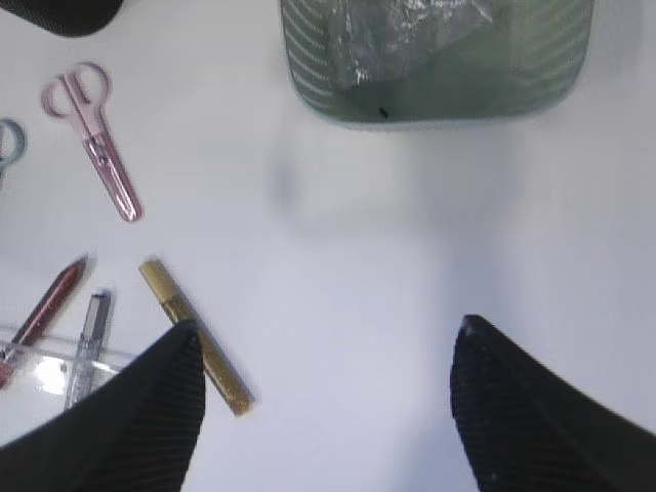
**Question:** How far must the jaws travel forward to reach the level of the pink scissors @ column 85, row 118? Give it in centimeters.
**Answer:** 27.4

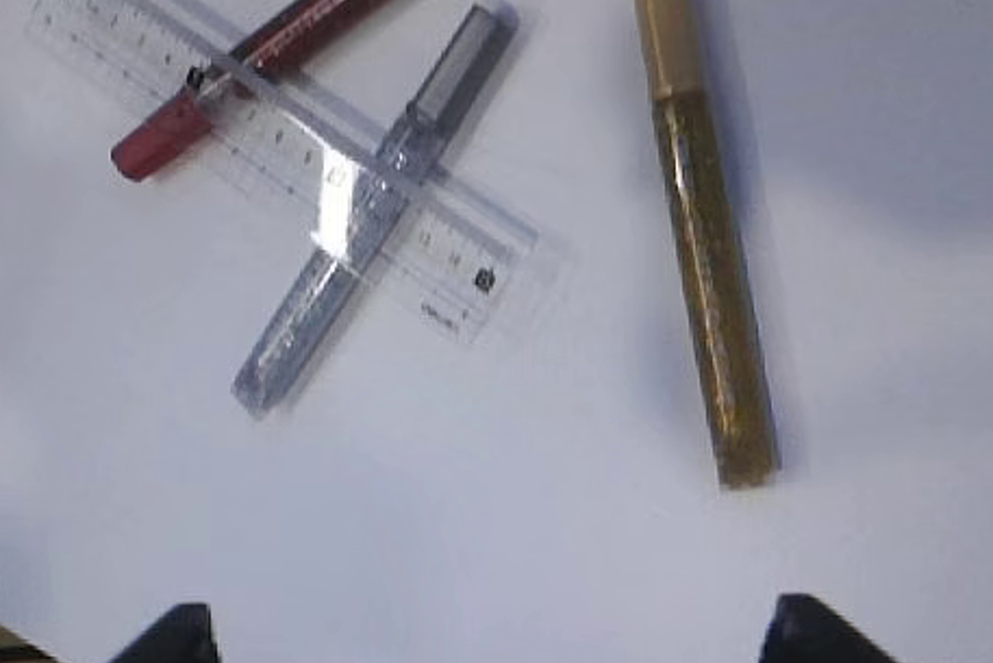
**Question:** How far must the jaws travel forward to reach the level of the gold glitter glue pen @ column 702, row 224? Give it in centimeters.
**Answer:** 15.6

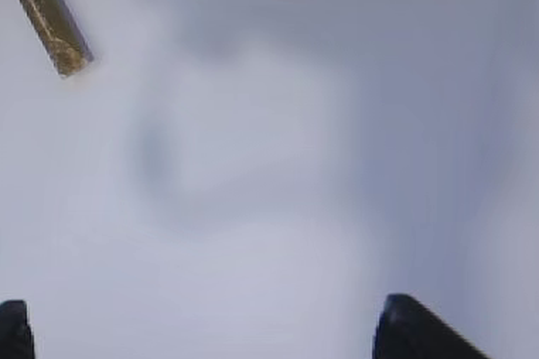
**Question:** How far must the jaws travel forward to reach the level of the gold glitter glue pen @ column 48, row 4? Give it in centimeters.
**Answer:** 20.8

